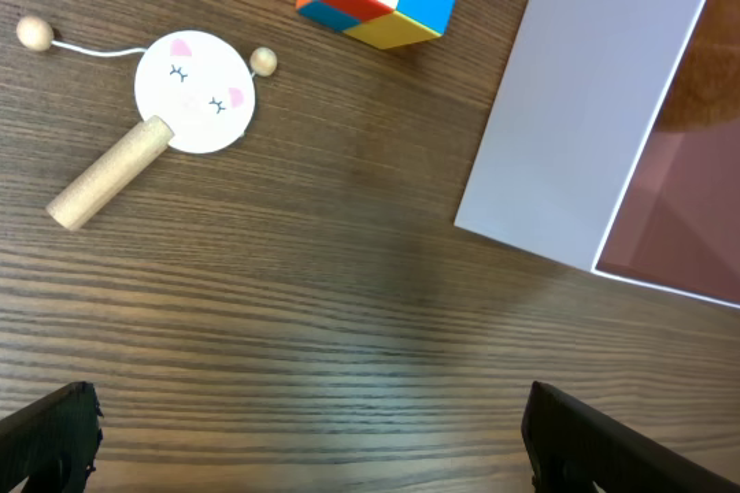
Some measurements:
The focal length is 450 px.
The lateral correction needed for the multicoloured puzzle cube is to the right.
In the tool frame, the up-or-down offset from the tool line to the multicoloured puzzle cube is 7.5 cm up.
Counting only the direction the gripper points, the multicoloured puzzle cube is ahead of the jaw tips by 13.5 cm.
